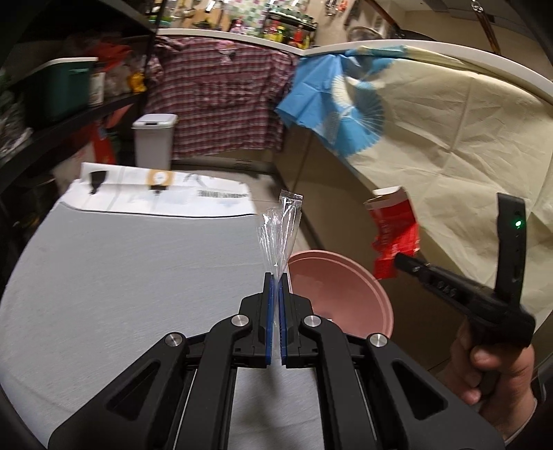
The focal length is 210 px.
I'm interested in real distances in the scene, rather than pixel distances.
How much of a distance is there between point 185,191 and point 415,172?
47.2cm

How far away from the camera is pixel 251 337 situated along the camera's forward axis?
7.4cm

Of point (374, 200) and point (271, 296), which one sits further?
point (374, 200)

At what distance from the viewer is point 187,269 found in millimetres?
278

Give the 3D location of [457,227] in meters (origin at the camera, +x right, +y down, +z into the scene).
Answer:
(0.298, 0.003, 0.257)

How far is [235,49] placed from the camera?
31.21 inches

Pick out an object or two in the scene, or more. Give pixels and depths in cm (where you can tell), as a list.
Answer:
- white printed sheet [156, 201]: 37.3 cm
- grey worktop [121, 277]: 22.9 cm
- clear plastic wrapper [280, 228]

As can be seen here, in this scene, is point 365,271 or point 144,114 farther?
point 144,114

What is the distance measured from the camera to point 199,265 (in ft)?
0.946

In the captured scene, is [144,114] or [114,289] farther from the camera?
[144,114]

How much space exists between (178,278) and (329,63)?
875 mm

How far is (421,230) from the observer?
1.062ft

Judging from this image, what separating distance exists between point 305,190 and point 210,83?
74.2 centimetres

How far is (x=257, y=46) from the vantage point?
817 mm

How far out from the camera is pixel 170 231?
32.7cm

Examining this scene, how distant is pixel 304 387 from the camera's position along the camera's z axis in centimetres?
18.1

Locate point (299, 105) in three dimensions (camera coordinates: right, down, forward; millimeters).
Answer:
(90, -485, 758)

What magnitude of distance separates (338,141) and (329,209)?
0.252 m
